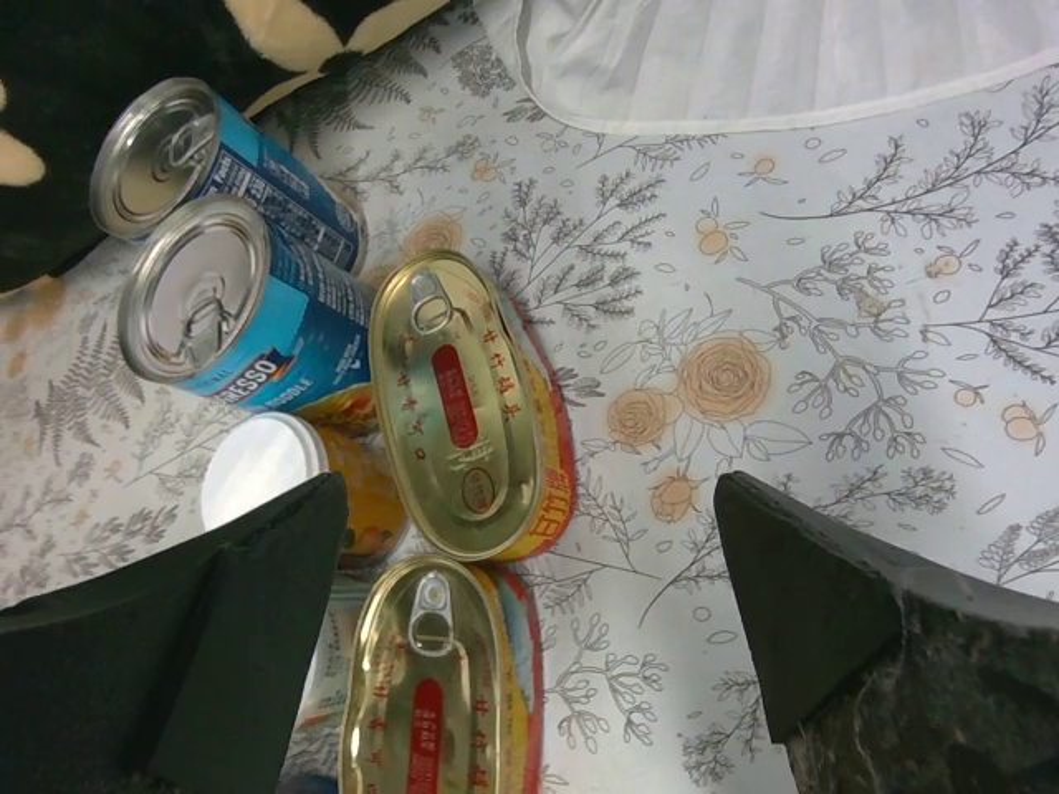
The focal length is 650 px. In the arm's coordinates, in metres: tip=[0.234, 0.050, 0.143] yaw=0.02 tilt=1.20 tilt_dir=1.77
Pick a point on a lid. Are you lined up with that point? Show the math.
Lid: at (270, 454)
Going straight down, the gripper lands at: (672, 536)
Gap right in the picture ≈ -0.151 m
Gap up in the picture ≈ 0.033 m
Picture right, in the arm's axes = (cos(yaw), sin(yaw)) = (cos(0.02), sin(0.02)) = (1.000, 0.020)
Picture up, in the arm's axes = (-sin(yaw), cos(yaw)) = (-0.020, 1.000)
Move = gap right × picture right + gap up × picture up = -0.151 × (1.000, 0.020) + 0.033 × (-0.020, 1.000) = (-0.152, 0.030) m
Target = tip + move = (0.234, 0.050) + (-0.152, 0.030) = (0.082, 0.080) m
Length of the move = √((-0.152)² + 0.030²) = 0.155 m
Lined up (within 0.02 m)? 0.155 ≥ 0.02, so no
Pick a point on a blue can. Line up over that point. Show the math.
Blue can: at (177, 148)
Going straight down, the gripper lands at: (672, 536)
Gap right in the picture ≈ -0.198 m
Gap up in the picture ≈ 0.177 m
Picture right, in the arm's axes = (cos(yaw), sin(yaw)) = (cos(0.02), sin(0.02)) = (1.000, 0.020)
Picture up, in the arm's axes = (-sin(yaw), cos(yaw)) = (-0.020, 1.000)
Move = gap right × picture right + gap up × picture up = -0.198 × (1.000, 0.020) + 0.177 × (-0.020, 1.000) = (-0.202, 0.173) m
Target = tip + move = (0.234, 0.050) + (-0.202, 0.173) = (0.032, 0.223) m
Length of the move = √((-0.202)² + 0.173²) = 0.266 m
Lined up to begin with (within 0.02 m)? 0.266 ≥ 0.02, so no
